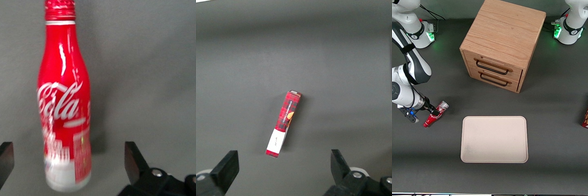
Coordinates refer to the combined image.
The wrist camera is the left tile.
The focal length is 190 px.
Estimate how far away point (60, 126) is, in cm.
15.5
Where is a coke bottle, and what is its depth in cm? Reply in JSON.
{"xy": [64, 114], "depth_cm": 15.1}
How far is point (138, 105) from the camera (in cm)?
20.6
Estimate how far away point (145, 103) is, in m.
0.205
